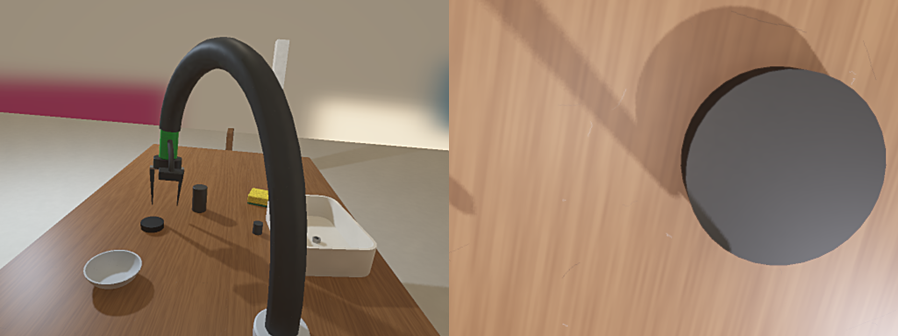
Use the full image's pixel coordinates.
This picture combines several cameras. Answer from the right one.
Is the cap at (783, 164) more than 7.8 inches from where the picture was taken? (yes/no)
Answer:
no
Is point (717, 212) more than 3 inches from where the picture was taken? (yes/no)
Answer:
yes
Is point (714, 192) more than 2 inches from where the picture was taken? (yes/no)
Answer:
yes
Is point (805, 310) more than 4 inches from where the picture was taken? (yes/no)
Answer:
yes
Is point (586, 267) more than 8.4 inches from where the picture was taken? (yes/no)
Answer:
no
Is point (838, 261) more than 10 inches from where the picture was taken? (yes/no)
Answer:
no
